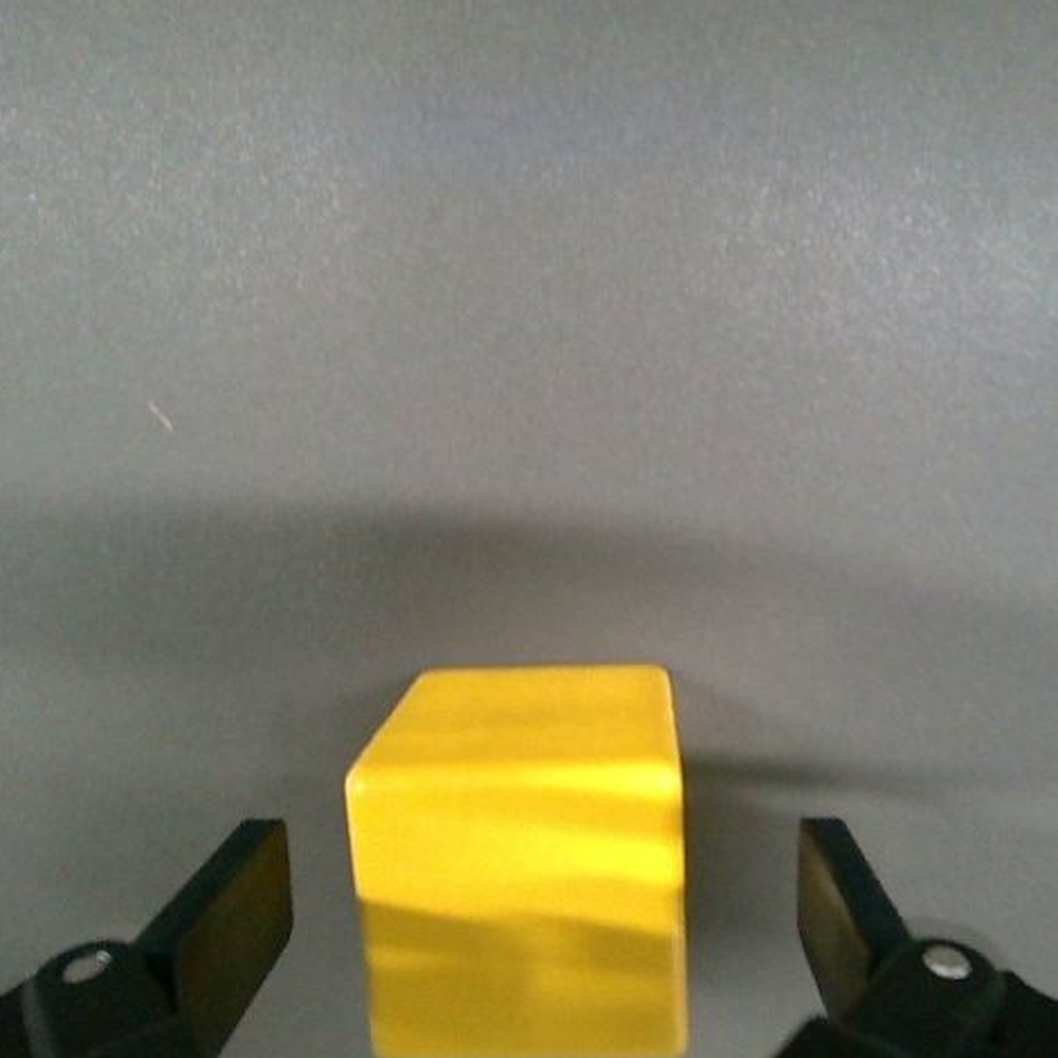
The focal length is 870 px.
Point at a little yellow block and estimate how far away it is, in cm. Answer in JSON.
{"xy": [515, 798], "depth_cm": 11.3}
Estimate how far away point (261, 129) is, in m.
0.158
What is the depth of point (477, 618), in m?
0.169
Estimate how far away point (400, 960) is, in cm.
11.6
